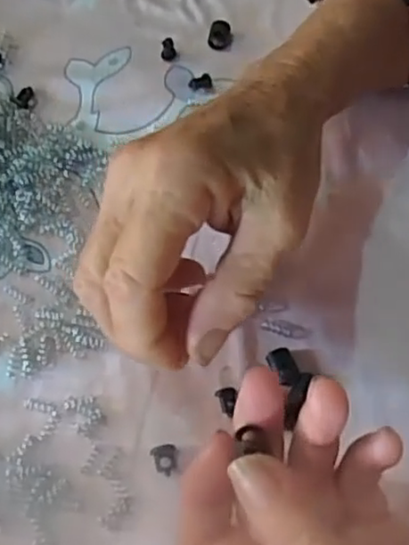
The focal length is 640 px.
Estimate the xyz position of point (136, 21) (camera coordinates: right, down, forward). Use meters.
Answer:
(-0.038, -0.140, 0.344)

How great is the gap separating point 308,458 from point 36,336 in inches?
5.05

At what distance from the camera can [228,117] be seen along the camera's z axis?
0.218m

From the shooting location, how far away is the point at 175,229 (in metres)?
0.203

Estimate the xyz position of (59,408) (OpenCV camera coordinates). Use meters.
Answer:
(-0.062, 0.057, 0.274)

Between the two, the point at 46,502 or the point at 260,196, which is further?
the point at 46,502

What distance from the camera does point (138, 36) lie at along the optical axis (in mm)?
341

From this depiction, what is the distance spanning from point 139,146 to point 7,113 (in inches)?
5.35

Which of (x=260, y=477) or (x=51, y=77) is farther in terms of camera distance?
(x=51, y=77)

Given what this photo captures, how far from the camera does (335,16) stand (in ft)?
0.852

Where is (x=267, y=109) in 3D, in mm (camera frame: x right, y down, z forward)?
(22, -58, 228)

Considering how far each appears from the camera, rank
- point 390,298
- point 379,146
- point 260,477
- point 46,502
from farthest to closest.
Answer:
point 379,146
point 390,298
point 46,502
point 260,477

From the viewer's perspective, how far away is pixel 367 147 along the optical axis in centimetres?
32.2

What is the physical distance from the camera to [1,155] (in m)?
0.307

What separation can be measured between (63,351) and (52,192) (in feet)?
0.258

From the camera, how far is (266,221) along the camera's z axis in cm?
21.8

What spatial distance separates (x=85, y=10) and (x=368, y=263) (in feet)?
0.679

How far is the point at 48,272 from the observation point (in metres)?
0.296

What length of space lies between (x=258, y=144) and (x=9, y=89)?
0.567 ft

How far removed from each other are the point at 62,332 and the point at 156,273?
0.319ft

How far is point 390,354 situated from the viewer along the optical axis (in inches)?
11.32

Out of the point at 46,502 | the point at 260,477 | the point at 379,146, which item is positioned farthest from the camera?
the point at 379,146

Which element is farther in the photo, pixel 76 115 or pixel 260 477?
pixel 76 115
